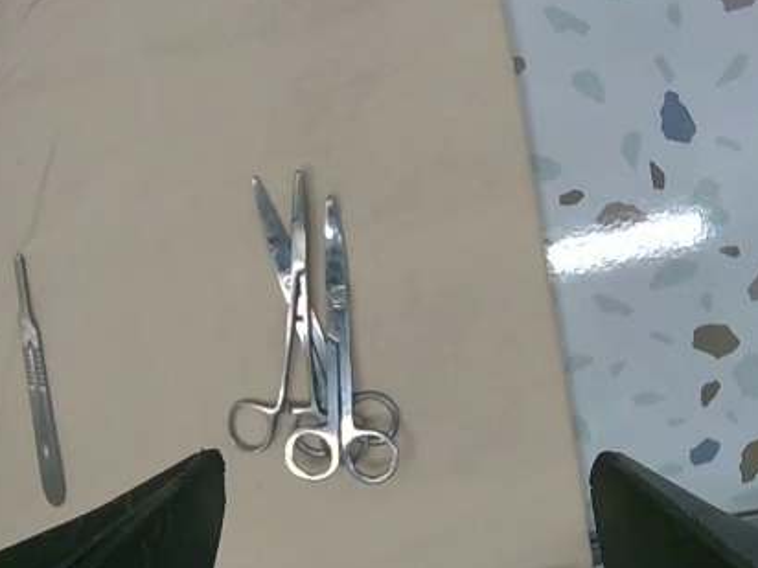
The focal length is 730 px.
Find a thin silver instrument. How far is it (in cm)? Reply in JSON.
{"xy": [34, 348], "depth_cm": 35.2}
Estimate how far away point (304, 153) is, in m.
0.31
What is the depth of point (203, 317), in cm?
34.0
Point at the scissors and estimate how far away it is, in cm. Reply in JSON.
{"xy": [286, 243], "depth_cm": 32.3}
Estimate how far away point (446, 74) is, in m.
0.29
